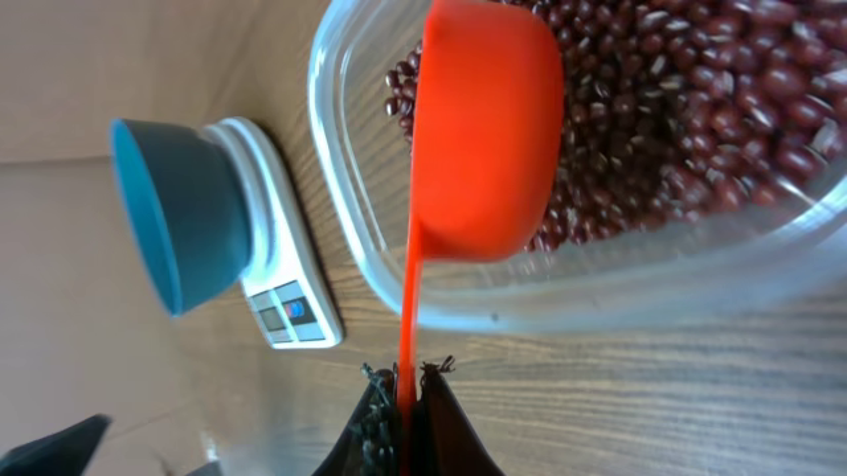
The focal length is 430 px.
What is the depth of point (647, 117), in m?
0.117
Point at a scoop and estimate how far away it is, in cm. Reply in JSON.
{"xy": [490, 107], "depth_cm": 8.9}
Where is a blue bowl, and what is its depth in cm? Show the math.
Pixel: (178, 180)
Opposite edges: (157, 123), (216, 295)
Size in the image = √((216 - 157)² + (295 - 123)²) = 182 px
Actual size ≈ 13.7 cm
Depth = focal length × actual size / size in the image = 430 × 13.7 / 182 = 32.4 cm
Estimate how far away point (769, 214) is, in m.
0.128
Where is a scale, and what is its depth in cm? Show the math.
Pixel: (283, 284)
Opposite edges: (224, 119), (306, 348)
Size in the image = √((306 - 224)² + (348 - 119)²) = 243 px
Actual size ≈ 21.2 cm
Depth = focal length × actual size / size in the image = 430 × 21.2 / 243 = 37.5 cm
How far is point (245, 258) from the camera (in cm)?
35.4
